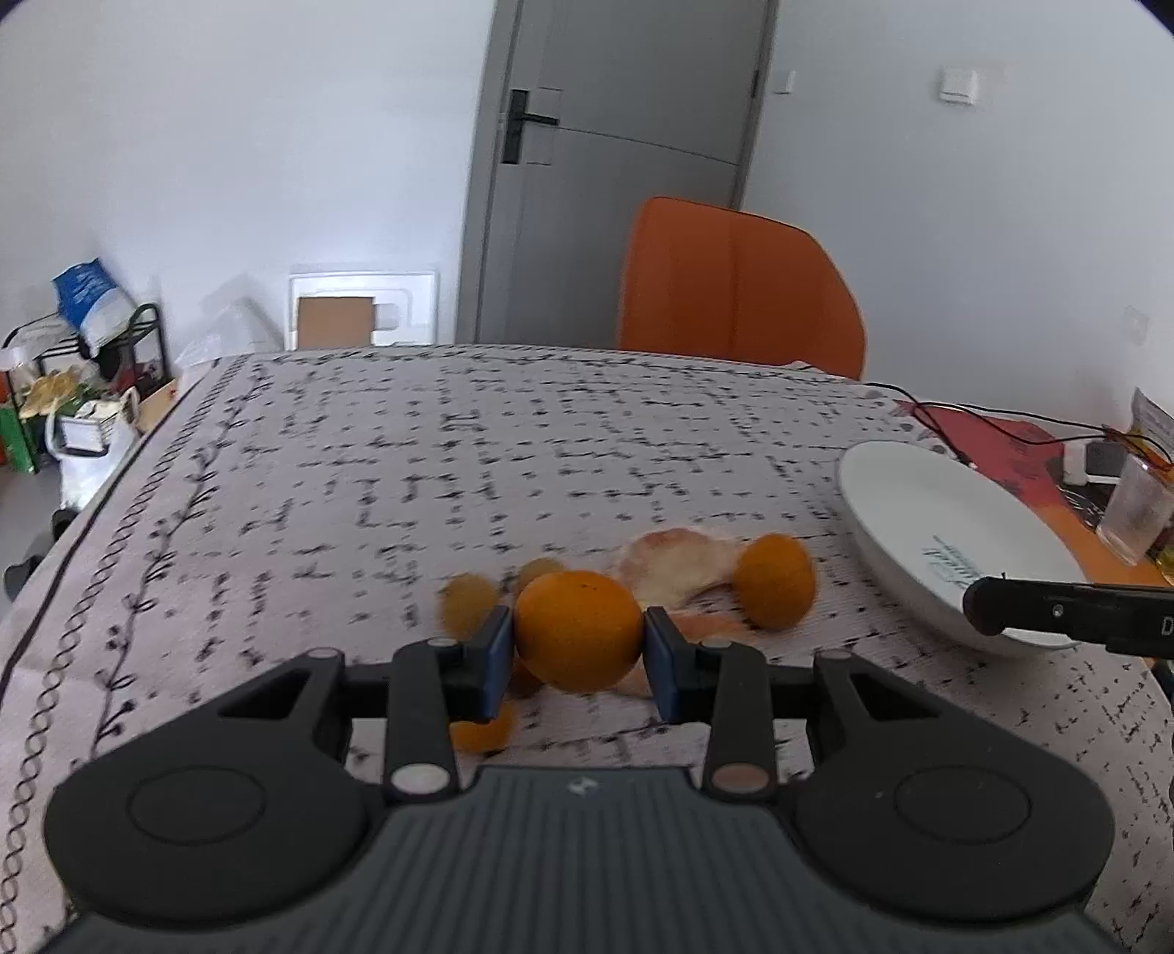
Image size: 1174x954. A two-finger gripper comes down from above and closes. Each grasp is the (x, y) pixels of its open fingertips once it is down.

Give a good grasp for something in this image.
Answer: [[710, 567], [828, 623]]

